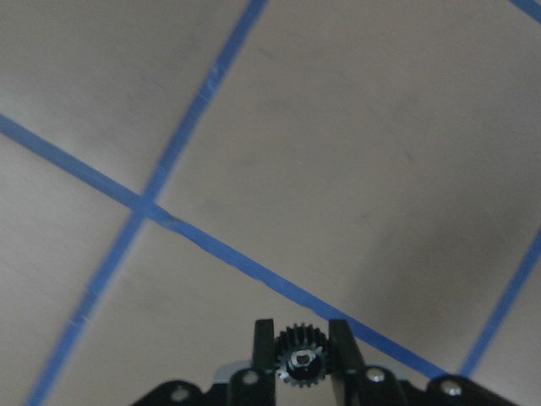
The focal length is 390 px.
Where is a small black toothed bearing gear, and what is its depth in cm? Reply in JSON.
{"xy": [301, 346], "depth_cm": 13.6}
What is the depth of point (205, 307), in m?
0.253
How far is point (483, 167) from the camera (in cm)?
26.0
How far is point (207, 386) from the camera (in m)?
0.105
